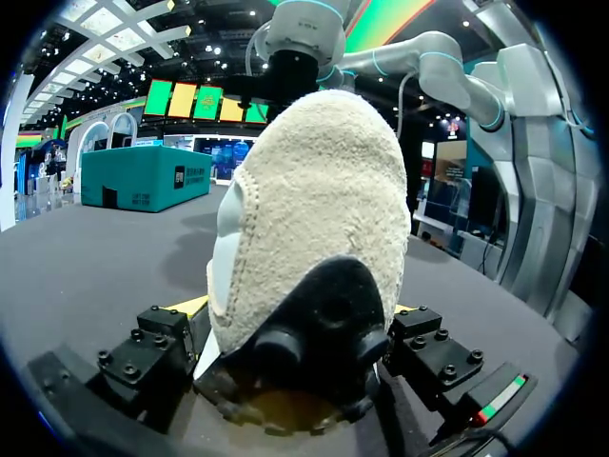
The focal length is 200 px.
**Looking at this photo, what's the depth of the spot at (144, 178)? A rough figure will do. Write numbers in words.**
thirty-two centimetres

**Would the spot at (144, 158) be farther from the viewpoint than the spot at (141, 139)?**
nope

**Between the spot at (443, 175) and the spot at (413, 288), what's closest to the camera?**
the spot at (413, 288)

**Depth estimate for the spot at (177, 85), please. A rough figure will do. Write numbers in words.**
four hundred eighteen centimetres

**The spot at (206, 90) — depth? A rough figure will do. Write numbers in words.**
four hundred sixty-two centimetres

**Compute the norm of the vector from the spot at (141, 139) to the spot at (443, 175). A rough figure will do. Write numbers in words.**
eight hundred seventy centimetres

**Find the real distance, not the image one, between the spot at (144, 158) and the spot at (144, 178). A rough figure will do. Write numbers in words.**
four centimetres

**What distance separates the spot at (206, 90) from the spot at (413, 288)? A rough figure will do. Write numbers in words.**
six hundred seventy-one centimetres

